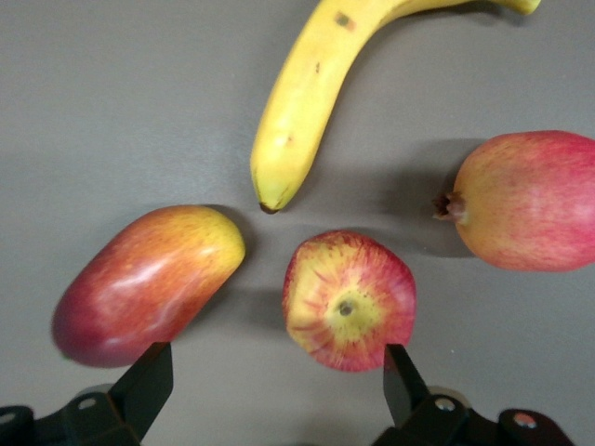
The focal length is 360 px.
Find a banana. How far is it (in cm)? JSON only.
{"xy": [306, 102], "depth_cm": 19.0}
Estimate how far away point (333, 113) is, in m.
0.226
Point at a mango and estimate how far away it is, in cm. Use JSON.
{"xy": [149, 278], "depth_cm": 18.4}
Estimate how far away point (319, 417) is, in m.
0.246
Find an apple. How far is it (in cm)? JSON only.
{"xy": [349, 302], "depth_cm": 17.3}
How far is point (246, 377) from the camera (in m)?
0.246
